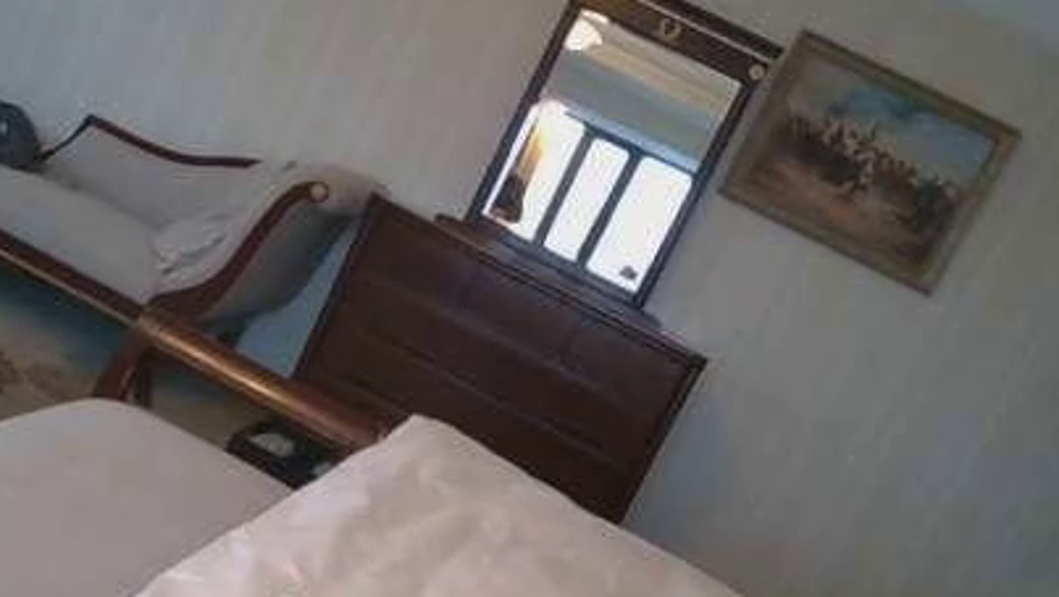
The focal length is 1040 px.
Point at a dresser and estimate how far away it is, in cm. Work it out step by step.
Pixel: (442, 324)
Edges: (338, 282), (667, 428)
Size in the image = √((667 - 338)² + (428 - 282)²) = 360 px
Physical size ≈ 112.4 cm
Distance from the camera = focal length × physical size / size in the image = 1040 × 112.4 / 360 = 324.7 cm
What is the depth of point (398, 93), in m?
3.637
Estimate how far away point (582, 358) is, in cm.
321.7
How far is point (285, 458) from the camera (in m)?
3.083
